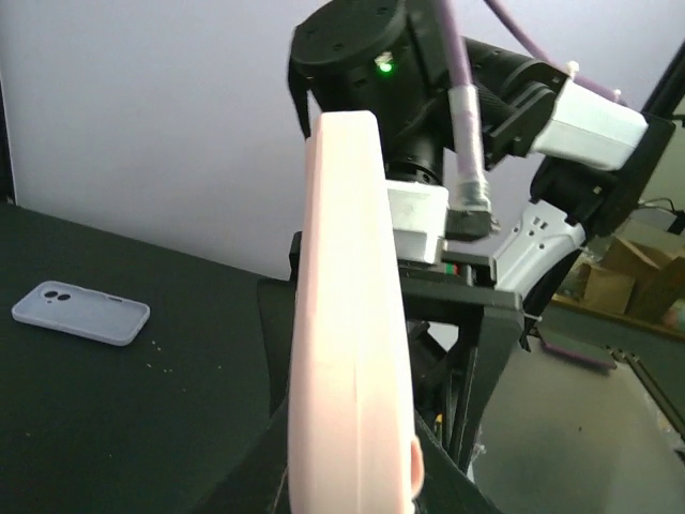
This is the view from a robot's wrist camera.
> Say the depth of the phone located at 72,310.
about 556 mm
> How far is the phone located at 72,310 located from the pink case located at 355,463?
about 623 mm
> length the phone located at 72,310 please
about 158 mm
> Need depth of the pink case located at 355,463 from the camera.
about 53 mm
